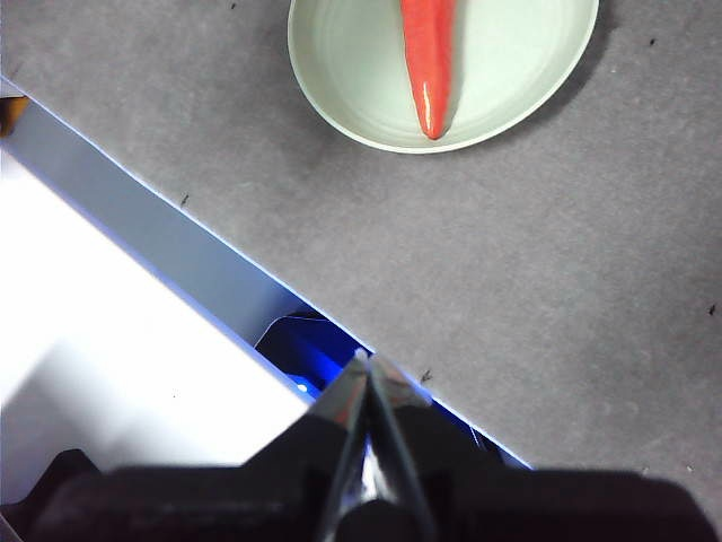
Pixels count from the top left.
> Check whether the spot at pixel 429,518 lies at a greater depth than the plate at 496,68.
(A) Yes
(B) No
(B) No
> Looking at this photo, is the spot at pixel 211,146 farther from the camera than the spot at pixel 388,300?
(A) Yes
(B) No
(A) Yes
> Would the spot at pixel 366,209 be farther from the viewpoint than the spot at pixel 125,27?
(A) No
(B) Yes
(A) No
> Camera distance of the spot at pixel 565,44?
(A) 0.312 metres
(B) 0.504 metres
(A) 0.312 metres
